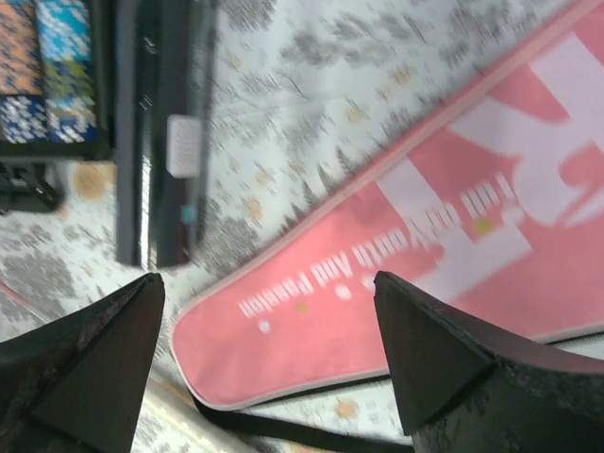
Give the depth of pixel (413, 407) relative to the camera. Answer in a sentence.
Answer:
I'd estimate 112 millimetres.
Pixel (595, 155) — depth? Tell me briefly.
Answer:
261 millimetres, roughly.
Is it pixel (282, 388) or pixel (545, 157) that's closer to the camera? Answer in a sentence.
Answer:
Pixel (545, 157) is closer.
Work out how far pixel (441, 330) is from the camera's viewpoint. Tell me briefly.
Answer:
Roughly 93 millimetres.
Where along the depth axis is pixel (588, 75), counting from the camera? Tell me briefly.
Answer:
Approximately 255 millimetres.
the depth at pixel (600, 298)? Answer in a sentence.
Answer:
The depth is 276 millimetres.
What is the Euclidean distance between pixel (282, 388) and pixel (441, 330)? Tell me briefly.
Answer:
Estimated: 286 millimetres.
